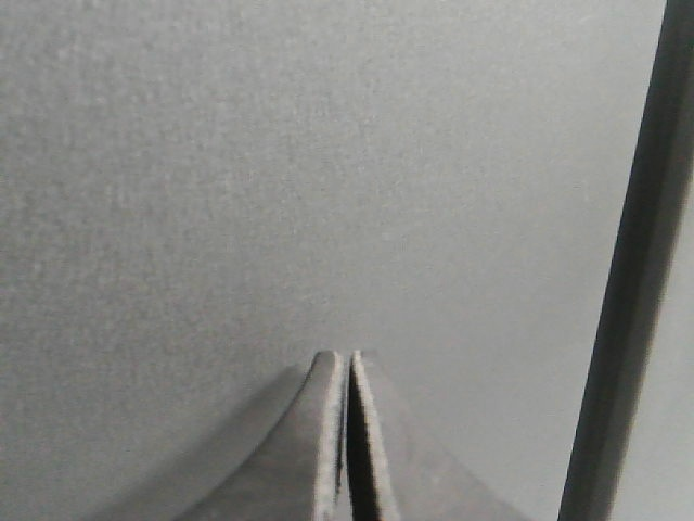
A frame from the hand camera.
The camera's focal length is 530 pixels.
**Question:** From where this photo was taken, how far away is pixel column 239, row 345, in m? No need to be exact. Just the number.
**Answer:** 0.11

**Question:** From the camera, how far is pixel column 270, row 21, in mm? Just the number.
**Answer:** 96

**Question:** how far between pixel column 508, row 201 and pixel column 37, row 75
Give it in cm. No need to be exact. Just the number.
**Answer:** 13

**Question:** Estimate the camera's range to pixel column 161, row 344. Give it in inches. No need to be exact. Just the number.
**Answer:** 4

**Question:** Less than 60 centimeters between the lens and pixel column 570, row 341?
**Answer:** yes

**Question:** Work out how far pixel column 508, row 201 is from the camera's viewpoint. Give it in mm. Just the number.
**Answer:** 167

